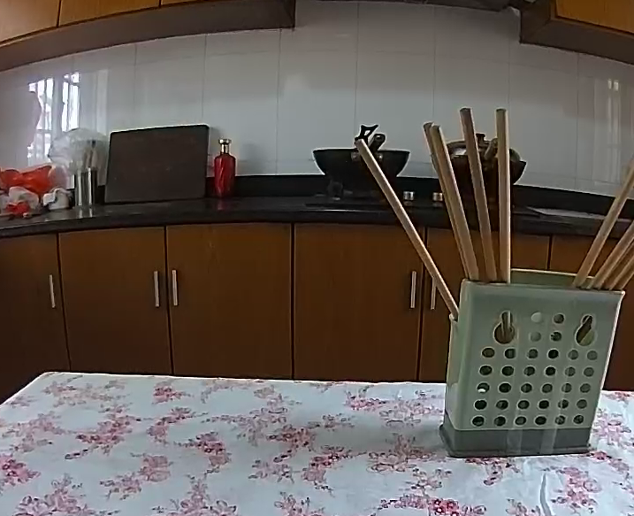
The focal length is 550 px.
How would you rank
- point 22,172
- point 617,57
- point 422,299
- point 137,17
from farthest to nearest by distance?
point 22,172
point 617,57
point 137,17
point 422,299

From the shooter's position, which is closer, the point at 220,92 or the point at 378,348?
the point at 378,348

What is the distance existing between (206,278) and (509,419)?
127.3 centimetres

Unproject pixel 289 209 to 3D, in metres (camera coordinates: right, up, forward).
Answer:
(-0.078, 0.140, 1.552)

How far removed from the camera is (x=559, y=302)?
1.229 feet

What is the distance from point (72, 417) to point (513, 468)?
39.0cm

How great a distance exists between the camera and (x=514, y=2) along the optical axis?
184.9 centimetres

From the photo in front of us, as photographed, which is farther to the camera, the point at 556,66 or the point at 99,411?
the point at 556,66

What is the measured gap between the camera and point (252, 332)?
158.8 cm

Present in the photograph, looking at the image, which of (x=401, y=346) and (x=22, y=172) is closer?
(x=401, y=346)

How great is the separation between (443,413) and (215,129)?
1.804 m

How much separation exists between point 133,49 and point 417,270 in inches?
58.70

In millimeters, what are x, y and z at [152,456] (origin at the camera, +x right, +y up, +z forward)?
(-132, -149, 394)

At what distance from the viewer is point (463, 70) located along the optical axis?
6.539 ft

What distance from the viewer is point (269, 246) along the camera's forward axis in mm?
1551

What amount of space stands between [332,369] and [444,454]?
120.9 centimetres

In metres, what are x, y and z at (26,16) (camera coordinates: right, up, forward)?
(-1.078, 0.964, 1.704)

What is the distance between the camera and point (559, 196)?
2.011 m

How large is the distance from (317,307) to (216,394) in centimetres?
106.6

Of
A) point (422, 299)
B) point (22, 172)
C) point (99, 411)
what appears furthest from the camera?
point (22, 172)

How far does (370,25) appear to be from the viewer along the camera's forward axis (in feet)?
6.552

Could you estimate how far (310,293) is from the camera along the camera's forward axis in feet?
5.133

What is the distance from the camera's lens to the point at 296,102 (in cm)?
204.9
